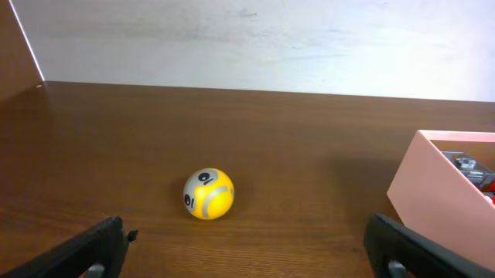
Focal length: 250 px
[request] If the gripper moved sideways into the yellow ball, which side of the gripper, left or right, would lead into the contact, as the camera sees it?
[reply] Left
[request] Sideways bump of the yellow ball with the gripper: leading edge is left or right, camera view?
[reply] Left
